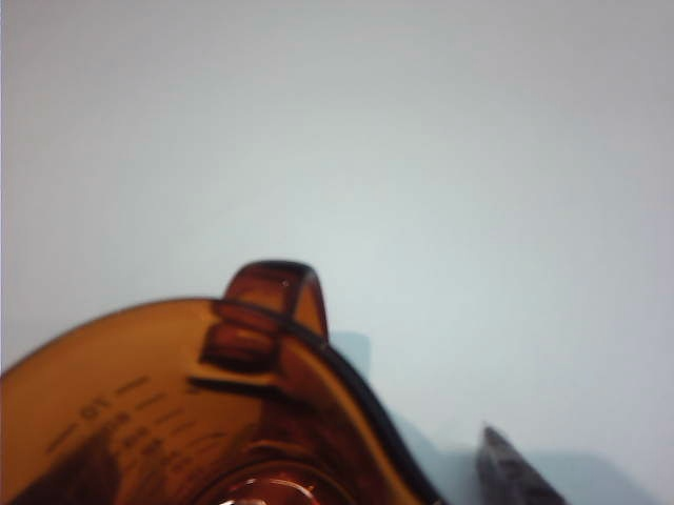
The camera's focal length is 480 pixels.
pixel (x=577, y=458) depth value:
4 in
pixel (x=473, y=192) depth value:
6 in
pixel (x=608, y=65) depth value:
7 in
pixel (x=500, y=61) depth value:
8 in
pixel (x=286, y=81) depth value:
8 in
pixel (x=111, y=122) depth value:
8 in
